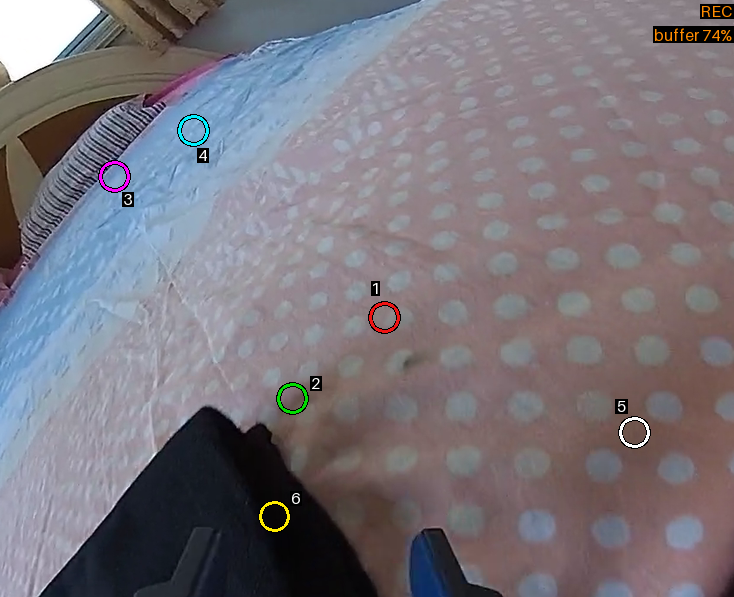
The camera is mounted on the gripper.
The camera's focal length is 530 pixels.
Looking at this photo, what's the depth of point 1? About 20.0 cm from the camera.
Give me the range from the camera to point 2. 20.3 cm or so.
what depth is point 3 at Roughly 114.2 cm from the viewpoint.
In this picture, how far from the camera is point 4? It's 83.5 cm away.
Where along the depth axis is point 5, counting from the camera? About 12.6 cm from the camera.
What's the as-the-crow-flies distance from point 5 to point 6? Roughly 11.7 cm in a straight line.
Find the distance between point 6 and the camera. About 16.5 cm from the camera.
